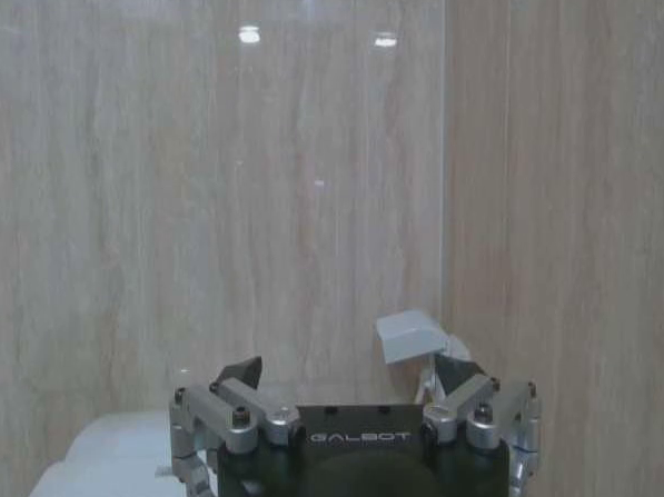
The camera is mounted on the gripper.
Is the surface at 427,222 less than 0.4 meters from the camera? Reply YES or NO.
NO
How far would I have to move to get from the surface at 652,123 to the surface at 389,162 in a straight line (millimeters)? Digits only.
482
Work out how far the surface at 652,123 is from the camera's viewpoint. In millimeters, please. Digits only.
270
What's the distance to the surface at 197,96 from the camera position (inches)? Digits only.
28.2
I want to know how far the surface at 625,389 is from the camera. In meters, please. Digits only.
0.290
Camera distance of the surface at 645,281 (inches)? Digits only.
10.7
